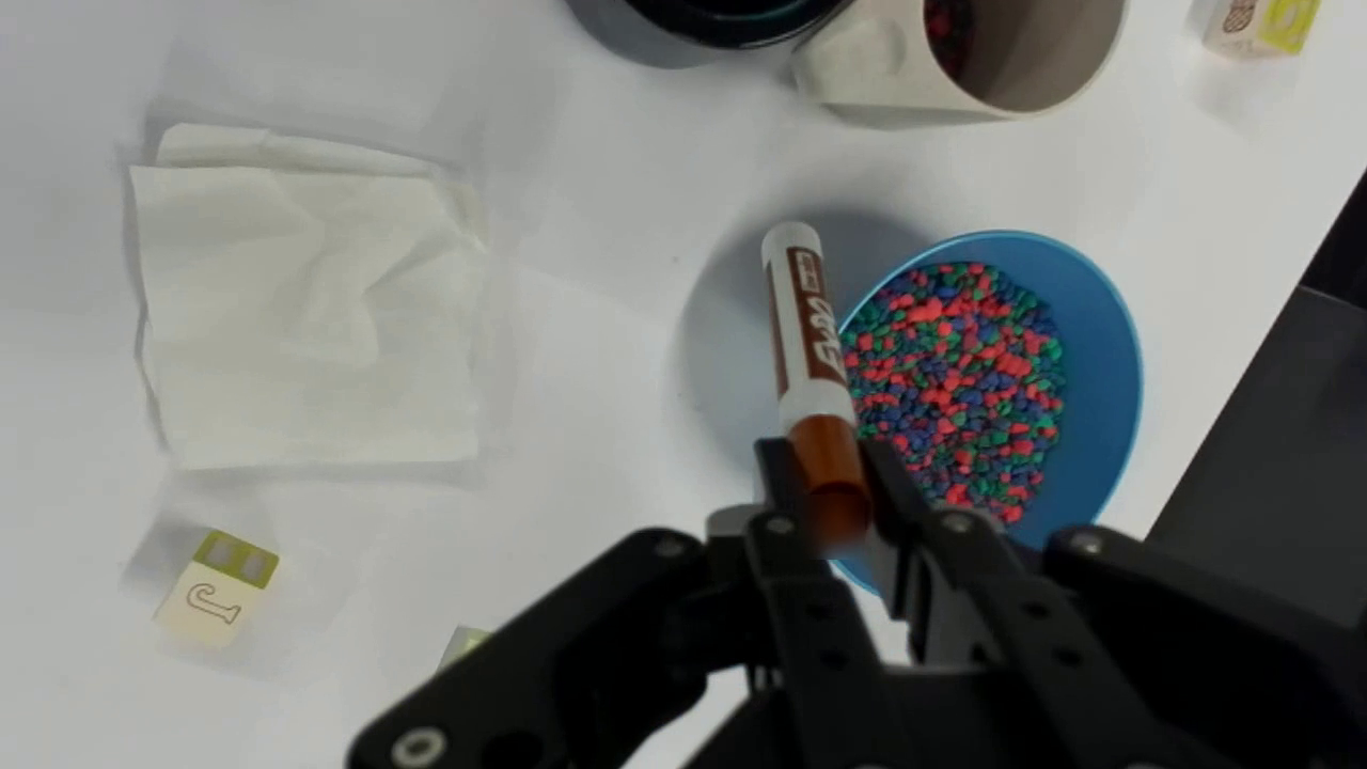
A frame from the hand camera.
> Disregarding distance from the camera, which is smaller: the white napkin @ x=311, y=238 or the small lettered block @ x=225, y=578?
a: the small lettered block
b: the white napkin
a
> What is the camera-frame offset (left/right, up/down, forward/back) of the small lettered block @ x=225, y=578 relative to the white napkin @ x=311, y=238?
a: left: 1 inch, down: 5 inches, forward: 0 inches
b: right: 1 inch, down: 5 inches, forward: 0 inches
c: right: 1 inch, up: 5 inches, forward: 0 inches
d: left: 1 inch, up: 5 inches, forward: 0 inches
a
